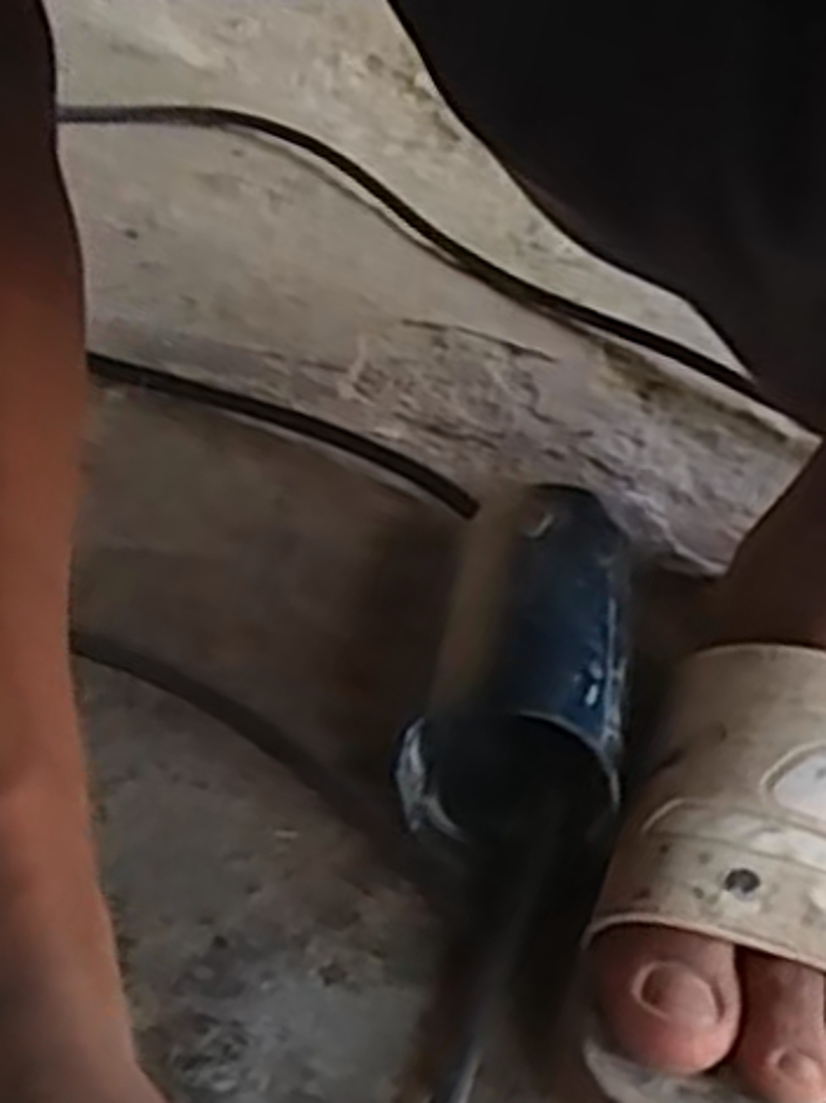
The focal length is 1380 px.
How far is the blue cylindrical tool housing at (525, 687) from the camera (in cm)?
37.8
